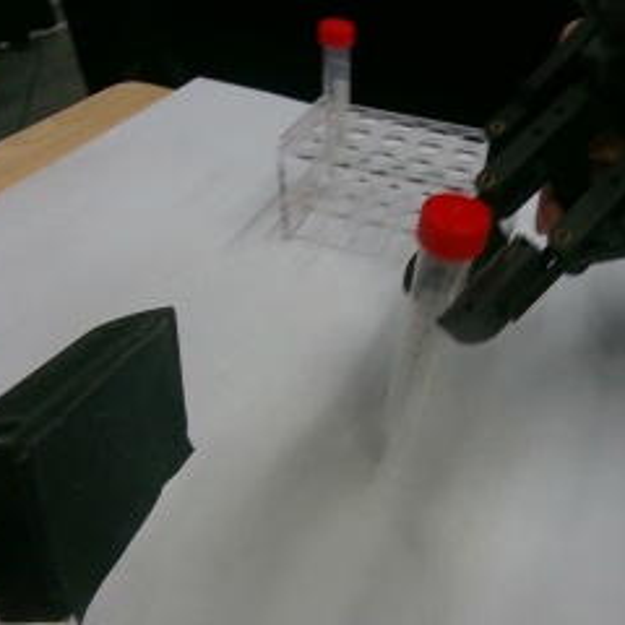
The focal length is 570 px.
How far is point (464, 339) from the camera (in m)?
0.186
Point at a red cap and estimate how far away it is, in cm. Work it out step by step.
Location: (454, 227)
Endpoints: (419, 220), (488, 234)
Size in pixels = √((488 − 419)² + (234 − 220)²) = 70 px
Real size ≈ 2.1 cm
Distance = focal length × real size ÷ size in pixels = 570 × 2.1 ÷ 70 = 17.1 cm
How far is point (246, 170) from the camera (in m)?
0.459
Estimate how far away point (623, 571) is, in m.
0.241
